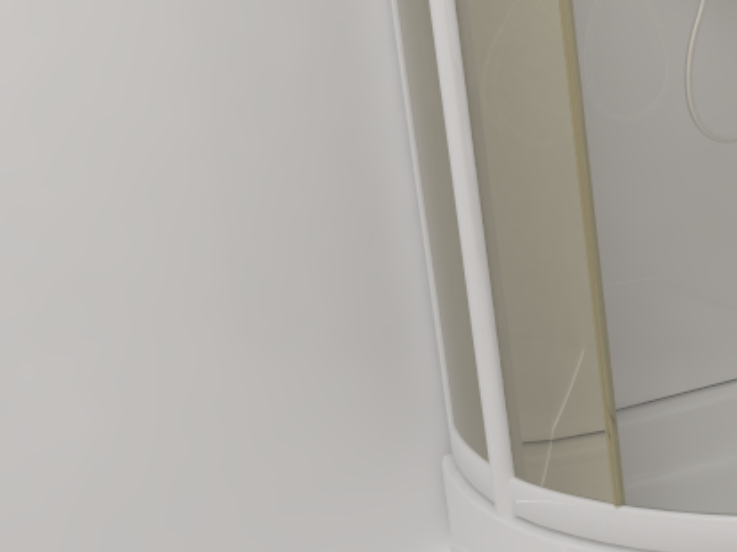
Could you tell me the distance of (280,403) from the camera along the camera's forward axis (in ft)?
9.13

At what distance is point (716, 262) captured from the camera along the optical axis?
2973 mm

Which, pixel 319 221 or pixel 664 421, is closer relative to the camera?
pixel 319 221

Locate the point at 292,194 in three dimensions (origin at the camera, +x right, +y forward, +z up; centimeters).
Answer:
(-13, 272, 14)

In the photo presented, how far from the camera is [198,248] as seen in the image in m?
2.69

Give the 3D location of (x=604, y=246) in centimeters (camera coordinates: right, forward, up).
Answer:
(44, 289, 5)

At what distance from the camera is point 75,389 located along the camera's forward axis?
8.77 ft

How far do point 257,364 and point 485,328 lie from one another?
0.48 meters

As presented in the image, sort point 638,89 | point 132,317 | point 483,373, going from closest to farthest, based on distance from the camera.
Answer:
point 483,373
point 132,317
point 638,89

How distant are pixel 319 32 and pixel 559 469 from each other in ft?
2.76

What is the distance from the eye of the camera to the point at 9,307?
103 inches

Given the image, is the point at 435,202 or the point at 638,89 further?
the point at 638,89

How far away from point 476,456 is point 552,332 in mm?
380

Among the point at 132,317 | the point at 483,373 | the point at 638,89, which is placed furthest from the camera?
the point at 638,89

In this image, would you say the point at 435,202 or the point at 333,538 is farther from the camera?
the point at 333,538

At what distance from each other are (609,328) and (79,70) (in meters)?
1.06

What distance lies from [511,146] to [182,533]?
940 millimetres

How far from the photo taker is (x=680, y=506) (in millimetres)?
2805

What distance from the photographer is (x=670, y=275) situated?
116 inches

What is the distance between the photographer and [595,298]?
2.27 metres

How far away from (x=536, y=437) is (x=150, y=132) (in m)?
0.80

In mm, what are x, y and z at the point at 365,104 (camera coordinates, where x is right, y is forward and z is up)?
(-2, 2734, 294)

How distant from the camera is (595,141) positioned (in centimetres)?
285
